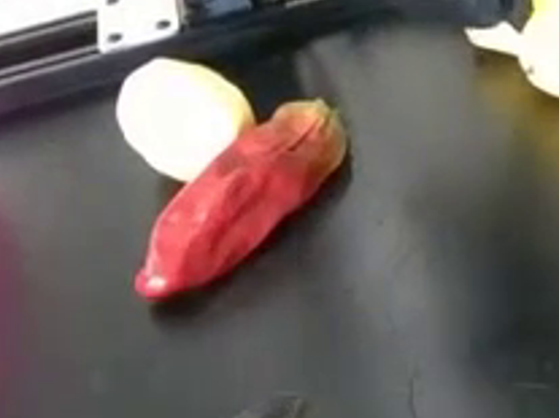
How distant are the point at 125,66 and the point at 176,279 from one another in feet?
0.691

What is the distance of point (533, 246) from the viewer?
363 mm

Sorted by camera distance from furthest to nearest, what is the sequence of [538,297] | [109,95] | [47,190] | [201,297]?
[109,95] → [47,190] → [201,297] → [538,297]

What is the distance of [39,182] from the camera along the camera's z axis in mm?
497

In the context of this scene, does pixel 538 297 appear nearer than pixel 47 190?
Yes

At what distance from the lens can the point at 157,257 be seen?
390 millimetres

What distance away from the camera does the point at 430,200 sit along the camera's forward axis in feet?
1.325

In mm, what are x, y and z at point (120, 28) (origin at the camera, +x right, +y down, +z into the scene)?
(-93, -109, 570)

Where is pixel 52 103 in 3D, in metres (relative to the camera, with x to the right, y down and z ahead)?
(-0.131, -0.061, 0.559)

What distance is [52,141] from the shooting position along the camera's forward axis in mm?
526

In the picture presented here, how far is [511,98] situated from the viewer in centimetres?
44.9

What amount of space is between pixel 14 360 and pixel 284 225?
13.1cm

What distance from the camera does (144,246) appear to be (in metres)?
0.434

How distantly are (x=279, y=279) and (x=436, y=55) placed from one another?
0.599 feet

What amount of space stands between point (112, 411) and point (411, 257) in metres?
0.139

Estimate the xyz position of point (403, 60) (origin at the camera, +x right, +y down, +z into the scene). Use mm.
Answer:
(72, -84, 502)

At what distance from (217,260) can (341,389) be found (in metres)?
0.091

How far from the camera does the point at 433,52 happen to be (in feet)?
1.636

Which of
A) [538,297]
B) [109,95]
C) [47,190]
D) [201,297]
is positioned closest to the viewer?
[538,297]

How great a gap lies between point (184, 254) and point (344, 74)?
0.170 meters

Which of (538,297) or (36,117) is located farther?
(36,117)

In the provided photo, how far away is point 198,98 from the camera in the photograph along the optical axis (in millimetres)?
440

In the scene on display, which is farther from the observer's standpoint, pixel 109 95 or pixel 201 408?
pixel 109 95
